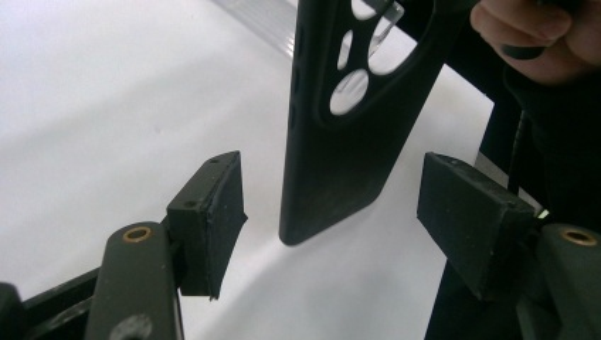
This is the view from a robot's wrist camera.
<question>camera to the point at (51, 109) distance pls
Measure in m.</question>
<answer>around 0.205m</answer>
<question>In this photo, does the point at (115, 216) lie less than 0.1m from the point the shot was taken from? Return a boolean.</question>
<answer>false</answer>
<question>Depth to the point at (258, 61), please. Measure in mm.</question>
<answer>around 308mm</answer>
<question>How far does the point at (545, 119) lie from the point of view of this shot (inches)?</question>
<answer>around 8.6in</answer>
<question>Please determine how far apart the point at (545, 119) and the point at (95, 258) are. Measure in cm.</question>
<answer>around 30.7cm</answer>
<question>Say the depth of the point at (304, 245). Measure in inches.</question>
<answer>around 8.7in</answer>
